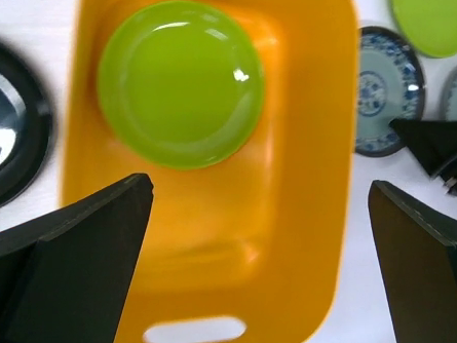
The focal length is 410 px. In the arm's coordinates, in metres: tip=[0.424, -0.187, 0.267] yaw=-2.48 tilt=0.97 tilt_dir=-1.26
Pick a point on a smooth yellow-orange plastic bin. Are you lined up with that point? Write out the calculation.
Smooth yellow-orange plastic bin: pixel (243, 241)
Spot straight below the gripper: (152, 159)
Error right in the image ≈ 0.096 m
Error up in the image ≈ -0.088 m
Image right, in the arm's axes = (cos(yaw), sin(yaw)) = (cos(-2.48), sin(-2.48)) = (-0.789, -0.614)
Image up, in the arm's axes = (-sin(yaw), cos(yaw)) = (0.614, -0.789)
Move = error right · image right + error up · image up = 0.096 · (-0.789, -0.614) + (-0.088) · (0.614, -0.789) = (-0.130, 0.010) m
Target = tip + move = (0.424, -0.187) + (-0.130, 0.010) = (0.294, -0.177) m
Length of the move = √((-0.130)² + 0.010²) = 0.130 m
Lined up (within 0.02 m)? 0.130 ≥ 0.02, so no
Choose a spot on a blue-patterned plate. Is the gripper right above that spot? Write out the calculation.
Blue-patterned plate: pixel (391, 79)
Spot straight below the gripper: (152, 159)
Error right in the image ≈ 0.286 m
Error up in the image ≈ 0.092 m
Image right, in the arm's axes = (cos(yaw), sin(yaw)) = (cos(-2.48), sin(-2.48)) = (-0.789, -0.614)
Image up, in the arm's axes = (-sin(yaw), cos(yaw)) = (0.614, -0.789)
Move = error right · image right + error up · image up = 0.286 · (-0.789, -0.614) + 0.092 · (0.614, -0.789) = (-0.169, -0.248) m
Target = tip + move = (0.424, -0.187) + (-0.169, -0.248) = (0.255, -0.435) m
Length of the move = √((-0.169)² + (-0.248)²) = 0.300 m
Lined up (within 0.02 m)? 0.300 ≥ 0.02, so no
